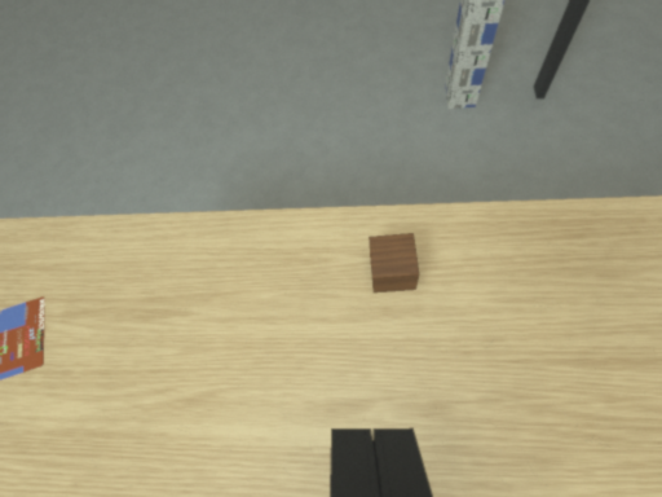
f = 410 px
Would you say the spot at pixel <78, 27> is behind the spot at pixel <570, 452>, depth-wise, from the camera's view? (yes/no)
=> Yes
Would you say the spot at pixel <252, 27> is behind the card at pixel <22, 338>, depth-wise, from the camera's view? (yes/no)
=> Yes
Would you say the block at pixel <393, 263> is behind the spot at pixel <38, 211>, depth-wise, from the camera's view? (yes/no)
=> No
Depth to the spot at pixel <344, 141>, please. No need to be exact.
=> 1.7 meters or so.
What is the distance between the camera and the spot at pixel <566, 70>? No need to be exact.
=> The spot at pixel <566, 70> sits about 1.7 meters away.
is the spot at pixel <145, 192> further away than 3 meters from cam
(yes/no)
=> No
